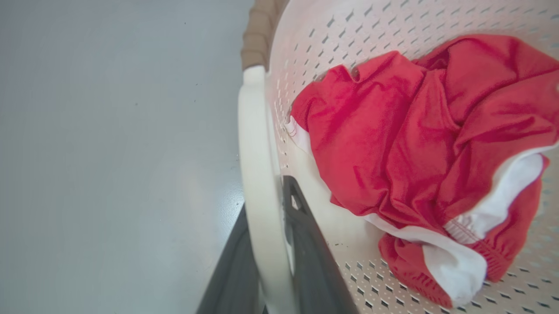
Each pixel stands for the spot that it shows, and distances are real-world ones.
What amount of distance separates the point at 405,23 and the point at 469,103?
7.8 cm

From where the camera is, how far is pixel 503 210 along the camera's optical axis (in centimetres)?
13.9

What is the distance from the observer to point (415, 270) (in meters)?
0.147

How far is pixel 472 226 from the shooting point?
0.151m

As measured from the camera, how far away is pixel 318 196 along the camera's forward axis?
0.214 metres

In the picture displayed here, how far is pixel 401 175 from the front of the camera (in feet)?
0.605

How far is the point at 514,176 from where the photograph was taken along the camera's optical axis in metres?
0.133

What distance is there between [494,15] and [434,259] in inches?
7.32

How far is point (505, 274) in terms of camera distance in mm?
149

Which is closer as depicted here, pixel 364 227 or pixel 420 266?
pixel 420 266

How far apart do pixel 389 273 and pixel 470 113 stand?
0.466ft

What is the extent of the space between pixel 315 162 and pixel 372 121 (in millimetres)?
63

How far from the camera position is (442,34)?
169 millimetres

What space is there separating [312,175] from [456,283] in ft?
0.422

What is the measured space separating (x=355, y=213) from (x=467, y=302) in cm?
9.6

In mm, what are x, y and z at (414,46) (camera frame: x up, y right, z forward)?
(90, 118, 181)

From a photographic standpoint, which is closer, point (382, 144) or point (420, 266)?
point (420, 266)

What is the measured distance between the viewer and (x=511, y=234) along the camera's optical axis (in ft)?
0.460

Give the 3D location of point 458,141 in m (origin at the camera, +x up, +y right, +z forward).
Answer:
(0.007, 0.137, 0.159)

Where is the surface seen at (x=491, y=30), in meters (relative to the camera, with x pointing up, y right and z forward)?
(0.098, 0.173, 0.164)
